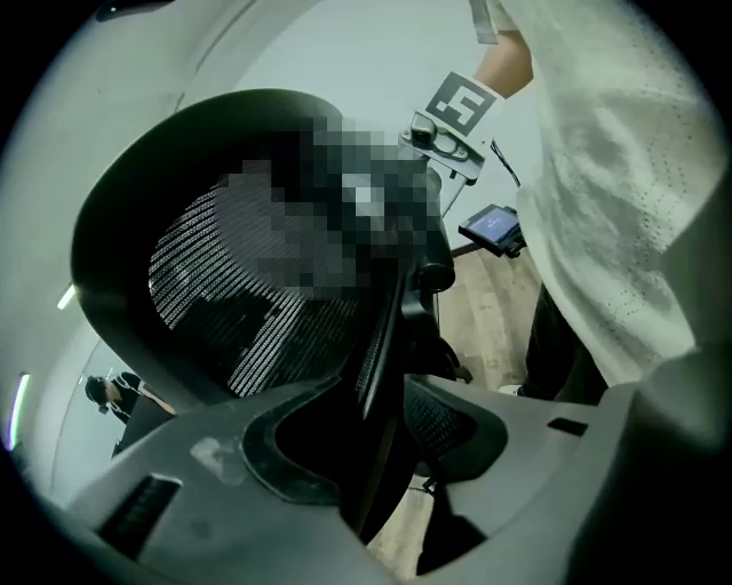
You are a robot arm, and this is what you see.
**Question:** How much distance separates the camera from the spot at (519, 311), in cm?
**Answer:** 90.6 centimeters

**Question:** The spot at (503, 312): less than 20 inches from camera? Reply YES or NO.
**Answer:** NO

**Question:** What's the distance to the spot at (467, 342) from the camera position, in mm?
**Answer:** 1004 millimeters

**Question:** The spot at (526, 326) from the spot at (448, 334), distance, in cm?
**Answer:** 50.9 centimeters

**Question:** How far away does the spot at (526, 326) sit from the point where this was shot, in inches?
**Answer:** 32.5 inches

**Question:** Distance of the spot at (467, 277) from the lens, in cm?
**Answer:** 133.4 centimeters

